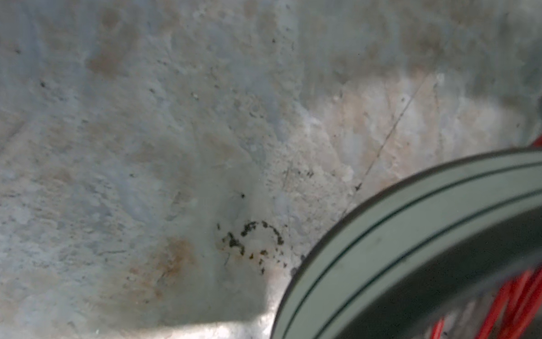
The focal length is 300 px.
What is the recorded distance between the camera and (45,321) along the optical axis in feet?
0.313

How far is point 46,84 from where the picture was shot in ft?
0.293

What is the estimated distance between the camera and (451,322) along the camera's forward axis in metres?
0.128

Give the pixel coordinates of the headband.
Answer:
(410, 256)

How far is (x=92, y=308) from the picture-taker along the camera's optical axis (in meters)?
0.098

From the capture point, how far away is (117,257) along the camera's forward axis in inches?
3.85

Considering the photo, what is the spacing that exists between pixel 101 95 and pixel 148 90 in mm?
13

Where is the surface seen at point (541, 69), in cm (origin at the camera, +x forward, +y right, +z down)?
(12.0, 10.2, -3.4)

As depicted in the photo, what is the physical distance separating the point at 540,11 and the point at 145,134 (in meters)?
0.142

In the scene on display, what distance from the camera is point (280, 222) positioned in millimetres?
107

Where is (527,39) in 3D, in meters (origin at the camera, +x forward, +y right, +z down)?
(0.117, 0.093, -0.043)

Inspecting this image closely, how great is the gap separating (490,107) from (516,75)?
0.014 metres

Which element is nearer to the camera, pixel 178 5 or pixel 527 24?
pixel 178 5

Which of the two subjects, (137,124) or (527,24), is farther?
(527,24)

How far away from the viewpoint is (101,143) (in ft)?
0.307

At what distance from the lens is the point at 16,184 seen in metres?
0.090
